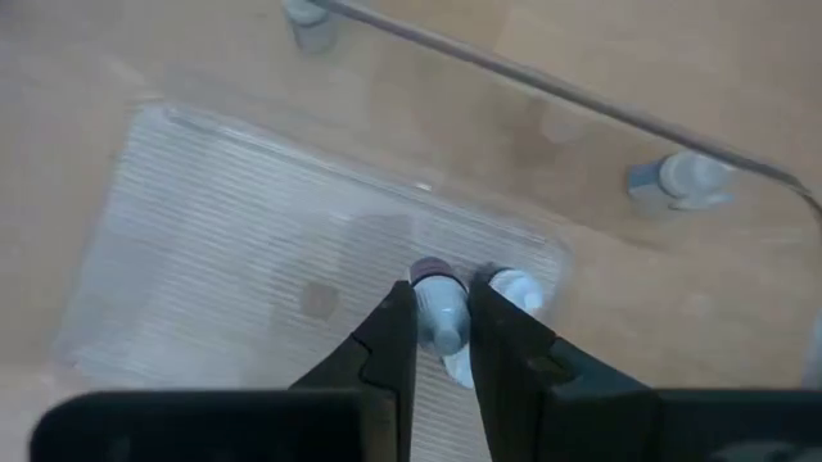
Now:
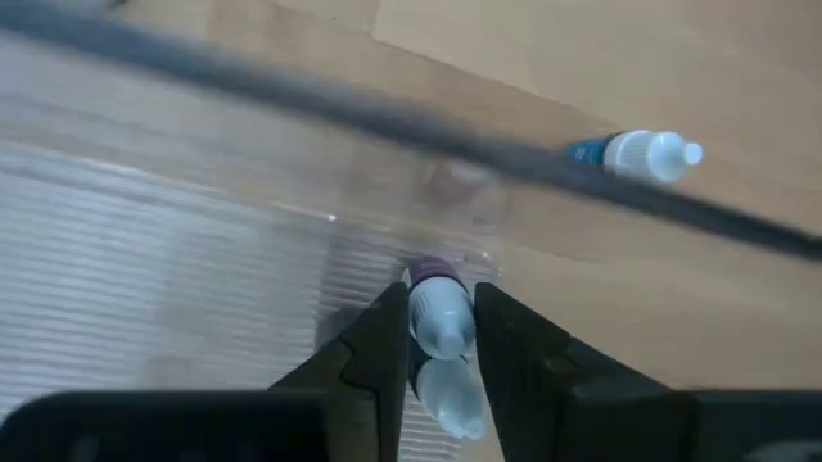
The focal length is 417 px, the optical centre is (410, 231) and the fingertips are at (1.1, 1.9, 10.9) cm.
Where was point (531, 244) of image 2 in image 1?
[602, 234]
